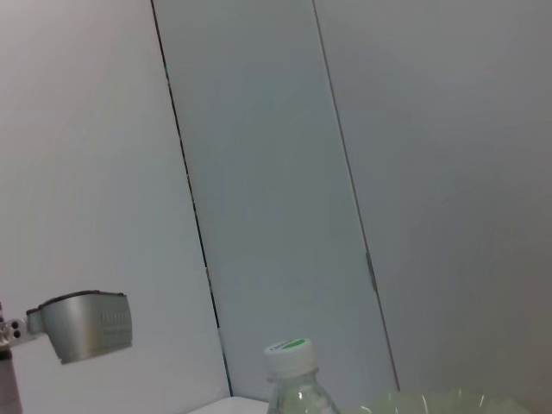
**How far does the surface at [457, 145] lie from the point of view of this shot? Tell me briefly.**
That's 509 millimetres.

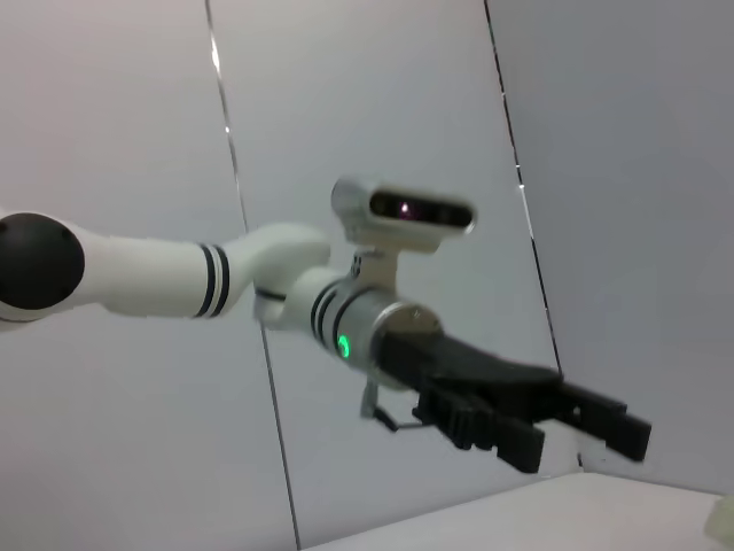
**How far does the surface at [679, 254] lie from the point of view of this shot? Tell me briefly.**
That's 744 millimetres.

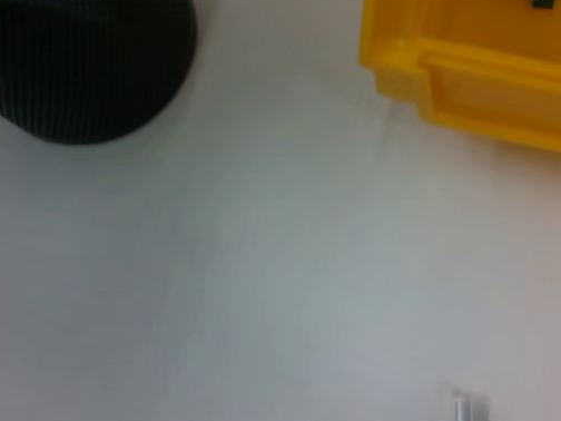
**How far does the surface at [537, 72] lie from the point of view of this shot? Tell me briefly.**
That's 157 millimetres.

